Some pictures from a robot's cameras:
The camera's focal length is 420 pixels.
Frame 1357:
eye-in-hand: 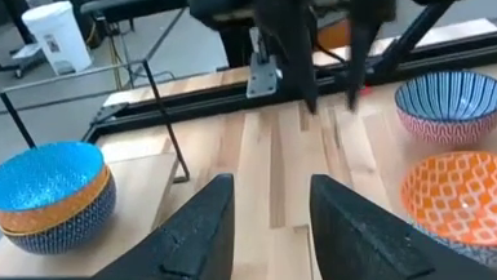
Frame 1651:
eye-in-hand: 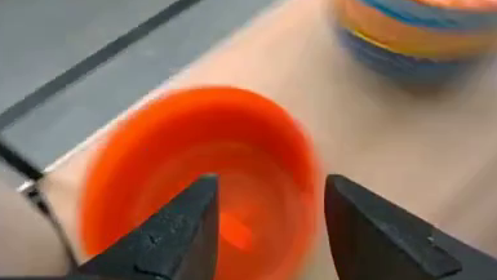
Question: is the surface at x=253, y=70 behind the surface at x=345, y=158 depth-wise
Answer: Yes

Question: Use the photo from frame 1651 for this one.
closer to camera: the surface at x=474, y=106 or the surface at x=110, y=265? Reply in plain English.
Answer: Of the surface at x=474, y=106 and the surface at x=110, y=265, the one in front from the camera's view is the surface at x=110, y=265.

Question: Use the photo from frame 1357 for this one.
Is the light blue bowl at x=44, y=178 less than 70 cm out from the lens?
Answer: Yes

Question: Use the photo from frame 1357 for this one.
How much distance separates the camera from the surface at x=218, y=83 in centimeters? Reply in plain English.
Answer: As far as I can tell, the surface at x=218, y=83 is 79.2 cm from the camera.

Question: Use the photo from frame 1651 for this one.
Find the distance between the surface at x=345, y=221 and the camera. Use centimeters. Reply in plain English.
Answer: The distance from the camera to the surface at x=345, y=221 is 9.1 cm.

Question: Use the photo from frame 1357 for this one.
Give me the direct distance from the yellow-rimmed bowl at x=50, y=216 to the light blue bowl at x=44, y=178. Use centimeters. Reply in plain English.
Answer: The distance from the yellow-rimmed bowl at x=50, y=216 to the light blue bowl at x=44, y=178 is 6.9 cm.

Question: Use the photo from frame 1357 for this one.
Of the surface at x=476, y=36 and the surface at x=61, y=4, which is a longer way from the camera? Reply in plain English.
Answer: Comparing the surface at x=61, y=4 and the surface at x=476, y=36, the more distant object is the surface at x=61, y=4.

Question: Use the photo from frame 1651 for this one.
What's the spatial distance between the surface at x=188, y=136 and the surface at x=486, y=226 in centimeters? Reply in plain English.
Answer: From the surface at x=188, y=136 to the surface at x=486, y=226 it is 20.5 cm.

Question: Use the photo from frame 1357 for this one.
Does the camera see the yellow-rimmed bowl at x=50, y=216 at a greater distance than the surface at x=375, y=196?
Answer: No

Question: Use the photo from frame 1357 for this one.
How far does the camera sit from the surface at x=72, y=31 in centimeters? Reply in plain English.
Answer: Looking through the camera, the surface at x=72, y=31 is about 389.1 cm away.

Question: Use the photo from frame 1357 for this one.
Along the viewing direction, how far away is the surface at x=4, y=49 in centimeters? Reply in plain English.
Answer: As far as I can tell, the surface at x=4, y=49 is 470.4 cm from the camera.

